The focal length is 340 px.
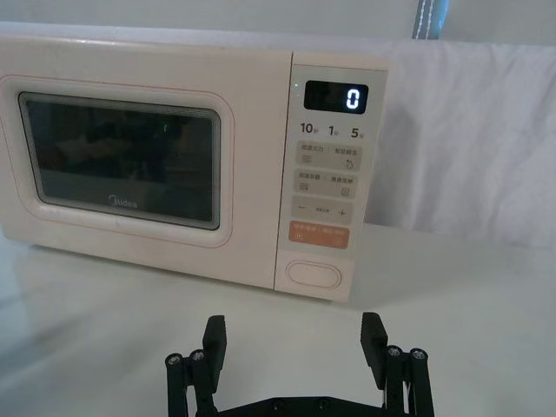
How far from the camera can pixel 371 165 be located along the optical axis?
11.96 inches

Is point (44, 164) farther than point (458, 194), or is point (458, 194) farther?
point (458, 194)

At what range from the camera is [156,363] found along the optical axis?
0.951 feet

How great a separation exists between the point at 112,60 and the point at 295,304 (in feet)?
0.995

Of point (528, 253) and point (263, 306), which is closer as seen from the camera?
point (263, 306)

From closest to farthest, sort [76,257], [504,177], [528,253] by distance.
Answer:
[76,257], [528,253], [504,177]

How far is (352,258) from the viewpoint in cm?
34.0

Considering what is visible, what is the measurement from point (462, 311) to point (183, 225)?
0.329 m

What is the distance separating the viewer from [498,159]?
588 millimetres

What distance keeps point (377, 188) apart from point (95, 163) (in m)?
0.481

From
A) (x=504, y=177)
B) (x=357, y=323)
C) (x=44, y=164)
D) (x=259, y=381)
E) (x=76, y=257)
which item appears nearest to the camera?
(x=259, y=381)

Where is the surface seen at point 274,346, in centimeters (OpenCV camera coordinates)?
(-0.2, 12.7, 31.8)

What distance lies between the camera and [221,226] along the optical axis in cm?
35.9

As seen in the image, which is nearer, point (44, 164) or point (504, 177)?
point (44, 164)

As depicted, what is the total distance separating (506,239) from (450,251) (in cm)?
19.6

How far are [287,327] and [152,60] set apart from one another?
0.930ft

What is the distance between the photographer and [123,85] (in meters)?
0.320

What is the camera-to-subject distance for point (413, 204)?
0.647 metres

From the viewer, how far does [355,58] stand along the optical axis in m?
0.279

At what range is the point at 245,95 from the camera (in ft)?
0.998

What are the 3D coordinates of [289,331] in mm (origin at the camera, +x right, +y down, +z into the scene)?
(12, 119, 338)

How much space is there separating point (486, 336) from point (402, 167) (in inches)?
13.69

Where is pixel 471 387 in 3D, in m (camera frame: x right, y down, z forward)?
(0.167, 0.153, 0.291)
